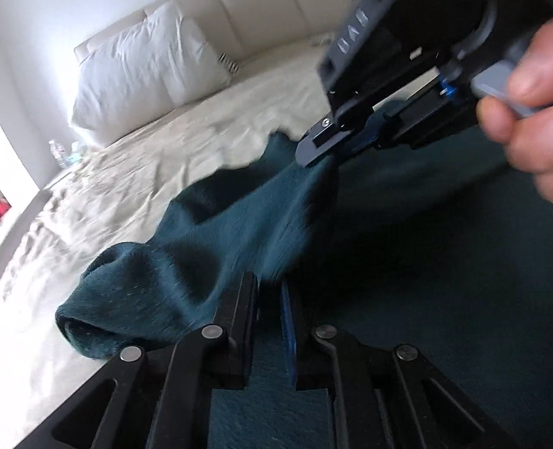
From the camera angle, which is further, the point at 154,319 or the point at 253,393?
the point at 154,319

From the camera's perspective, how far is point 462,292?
12.8 cm

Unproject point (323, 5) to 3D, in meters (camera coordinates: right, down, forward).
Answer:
(0.356, -1.583, 1.415)

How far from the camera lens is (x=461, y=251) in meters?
0.145

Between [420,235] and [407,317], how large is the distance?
0.201 ft

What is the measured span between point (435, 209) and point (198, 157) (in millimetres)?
365

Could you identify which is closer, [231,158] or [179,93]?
[231,158]

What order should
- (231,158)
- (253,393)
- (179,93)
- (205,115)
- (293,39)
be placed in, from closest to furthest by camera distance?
(253,393)
(231,158)
(205,115)
(179,93)
(293,39)

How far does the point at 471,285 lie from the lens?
0.422 ft

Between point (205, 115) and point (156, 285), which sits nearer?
point (156, 285)

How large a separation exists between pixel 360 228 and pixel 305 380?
13.7cm

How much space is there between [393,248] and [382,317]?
0.049 metres

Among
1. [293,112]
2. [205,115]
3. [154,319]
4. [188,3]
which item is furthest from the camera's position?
[188,3]

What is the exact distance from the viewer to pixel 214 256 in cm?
16.6

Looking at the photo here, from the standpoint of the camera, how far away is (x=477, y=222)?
154 millimetres

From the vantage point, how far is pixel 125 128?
2.748 feet

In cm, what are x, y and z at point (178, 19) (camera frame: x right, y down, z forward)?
(-36.9, -77.4, 73.0)

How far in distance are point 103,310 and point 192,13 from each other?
70.08 inches

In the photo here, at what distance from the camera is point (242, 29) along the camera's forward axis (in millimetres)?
1364

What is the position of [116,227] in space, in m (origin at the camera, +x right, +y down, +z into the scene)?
(-0.222, 0.006, 0.321)

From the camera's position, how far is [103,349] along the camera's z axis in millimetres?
142

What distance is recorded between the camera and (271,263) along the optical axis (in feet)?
0.405
